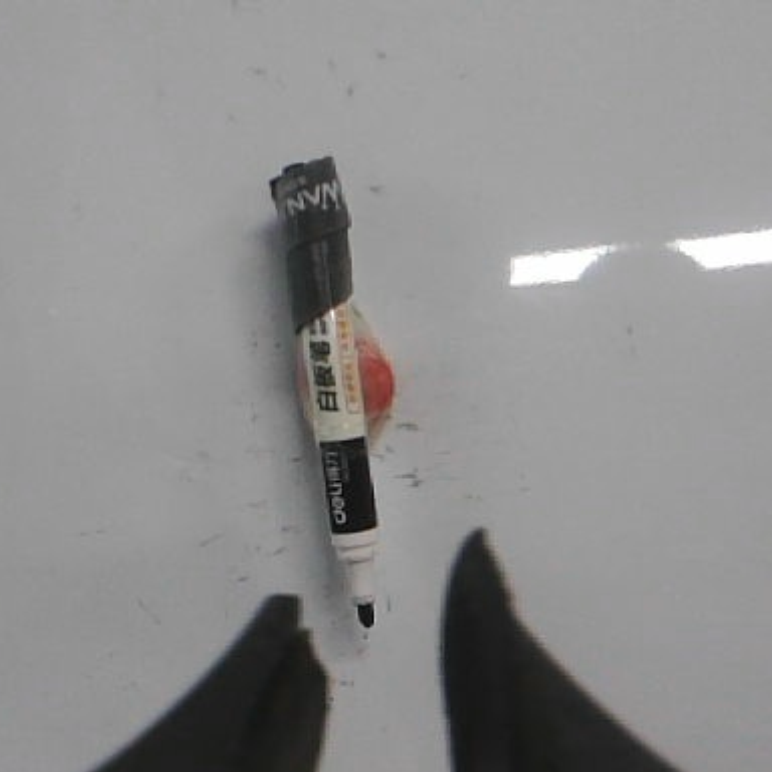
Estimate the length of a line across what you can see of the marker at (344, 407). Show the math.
True span ≈ 12.2 cm
Edges: (303, 163), (373, 571)
Span in the image = √((373 − 303)² + (571 − 163)²) = 414 px
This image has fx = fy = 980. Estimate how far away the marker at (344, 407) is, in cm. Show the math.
Distance = focal length × true span / span in the image = 980 × 12.2 / 414 = 28.9 cm
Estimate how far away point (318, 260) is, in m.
0.285
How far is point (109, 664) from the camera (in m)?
0.329
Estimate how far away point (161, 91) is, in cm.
31.0
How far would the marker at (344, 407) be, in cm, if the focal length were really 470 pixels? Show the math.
Distance = focal length × true span / span in the image = 470 × 12.2 / 414 = 13.9 cm
